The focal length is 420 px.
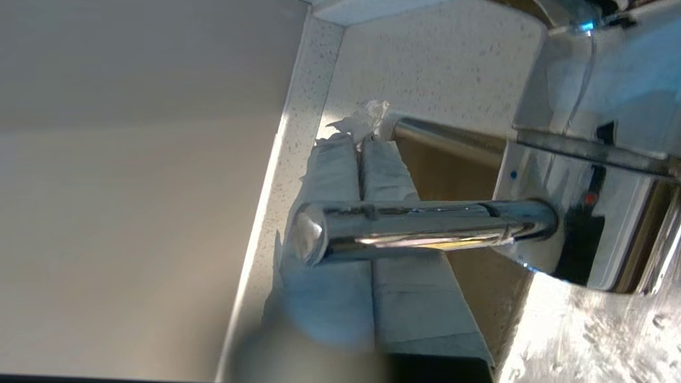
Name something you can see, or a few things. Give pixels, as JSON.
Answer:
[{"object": "chrome side lever", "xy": [417, 227]}]

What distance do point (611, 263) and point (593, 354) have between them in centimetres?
35.1

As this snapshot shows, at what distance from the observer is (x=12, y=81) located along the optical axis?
1.380 ft

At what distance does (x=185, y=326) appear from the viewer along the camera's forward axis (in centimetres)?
55.8

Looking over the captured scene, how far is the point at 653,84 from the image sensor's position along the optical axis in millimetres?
98

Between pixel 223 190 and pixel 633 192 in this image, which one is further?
pixel 223 190

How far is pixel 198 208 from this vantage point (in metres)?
0.53

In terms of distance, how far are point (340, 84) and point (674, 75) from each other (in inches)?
16.43

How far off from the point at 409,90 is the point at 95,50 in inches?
13.56

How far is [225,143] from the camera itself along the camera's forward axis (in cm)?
51.7

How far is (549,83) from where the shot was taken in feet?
0.38

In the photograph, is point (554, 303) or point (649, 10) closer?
point (649, 10)

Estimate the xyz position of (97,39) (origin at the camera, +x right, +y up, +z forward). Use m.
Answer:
(-0.264, 0.165, 0.440)

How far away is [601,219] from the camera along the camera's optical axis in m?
0.11

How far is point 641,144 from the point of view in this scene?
0.330 ft

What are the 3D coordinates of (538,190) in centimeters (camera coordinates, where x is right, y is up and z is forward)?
(5.3, 0.0, 11.7)
